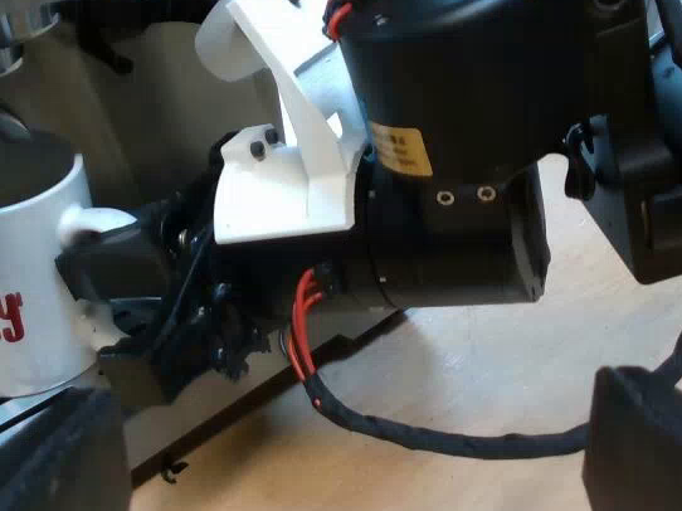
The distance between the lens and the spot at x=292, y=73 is 0.23 m.
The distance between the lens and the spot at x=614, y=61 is 0.18 m.
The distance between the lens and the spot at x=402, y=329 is 0.47 m.
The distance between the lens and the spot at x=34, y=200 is 0.30 m.
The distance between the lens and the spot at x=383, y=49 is 0.19 m.
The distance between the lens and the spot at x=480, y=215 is 0.22 m.
